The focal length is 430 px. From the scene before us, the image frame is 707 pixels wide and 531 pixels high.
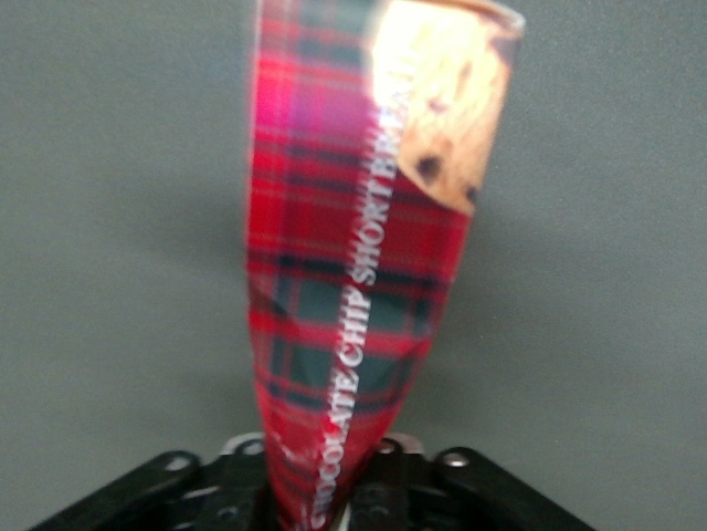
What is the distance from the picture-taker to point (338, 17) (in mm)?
83

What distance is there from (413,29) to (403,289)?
52mm

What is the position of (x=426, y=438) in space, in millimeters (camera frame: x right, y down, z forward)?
(33, 78, 198)

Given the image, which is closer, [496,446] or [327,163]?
[327,163]

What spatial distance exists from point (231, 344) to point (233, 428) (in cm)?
4.6

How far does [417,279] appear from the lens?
0.311ft

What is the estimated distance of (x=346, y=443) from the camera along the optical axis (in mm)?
98

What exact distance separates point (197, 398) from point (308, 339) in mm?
135

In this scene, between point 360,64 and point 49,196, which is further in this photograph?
point 49,196

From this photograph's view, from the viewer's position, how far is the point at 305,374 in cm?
9.6

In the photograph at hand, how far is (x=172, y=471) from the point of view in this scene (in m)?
0.107

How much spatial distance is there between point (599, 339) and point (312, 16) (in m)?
0.161

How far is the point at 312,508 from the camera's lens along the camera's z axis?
0.331ft

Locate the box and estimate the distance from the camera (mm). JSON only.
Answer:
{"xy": [365, 254], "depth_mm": 91}

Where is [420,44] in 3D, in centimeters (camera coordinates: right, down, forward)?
(1.3, -4.4, 8.4)

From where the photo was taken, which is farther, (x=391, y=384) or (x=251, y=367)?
(x=251, y=367)

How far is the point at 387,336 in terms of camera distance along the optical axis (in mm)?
96

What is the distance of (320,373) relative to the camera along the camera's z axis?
0.095 m
